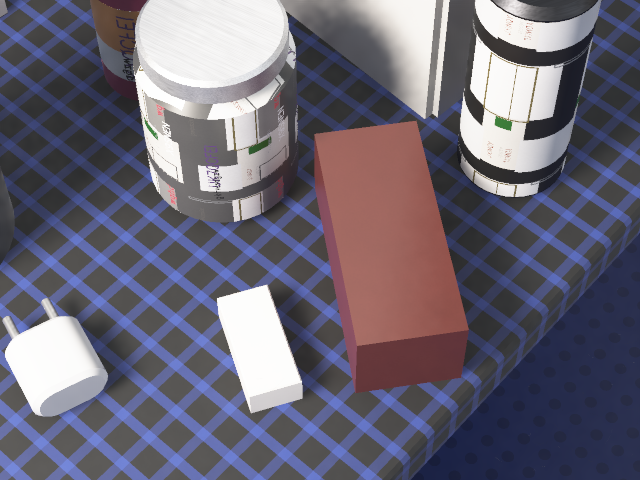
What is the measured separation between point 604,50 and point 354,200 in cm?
18.7

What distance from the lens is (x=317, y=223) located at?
713 millimetres

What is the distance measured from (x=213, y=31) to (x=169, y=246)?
0.380 ft

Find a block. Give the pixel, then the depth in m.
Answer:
[389, 257], 0.651 m

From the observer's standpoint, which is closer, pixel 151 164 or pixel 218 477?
pixel 218 477

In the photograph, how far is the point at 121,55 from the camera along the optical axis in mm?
728

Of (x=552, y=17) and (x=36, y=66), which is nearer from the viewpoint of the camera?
(x=552, y=17)

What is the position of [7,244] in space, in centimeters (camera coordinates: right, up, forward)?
(-14.8, -0.2, 70.1)

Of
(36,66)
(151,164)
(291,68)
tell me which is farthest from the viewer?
(36,66)

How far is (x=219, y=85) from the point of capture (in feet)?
2.057

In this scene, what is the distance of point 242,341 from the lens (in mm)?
658

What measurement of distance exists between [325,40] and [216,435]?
0.762 ft

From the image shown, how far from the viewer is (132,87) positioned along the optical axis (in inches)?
29.40

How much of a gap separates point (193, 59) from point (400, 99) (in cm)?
15.4

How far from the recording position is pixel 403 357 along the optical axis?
0.642 meters

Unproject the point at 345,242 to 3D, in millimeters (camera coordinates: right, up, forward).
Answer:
(11, -1, 656)

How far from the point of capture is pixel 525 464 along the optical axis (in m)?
1.455

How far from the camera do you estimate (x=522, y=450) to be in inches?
57.62

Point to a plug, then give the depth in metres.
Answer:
(54, 363), 0.644 metres
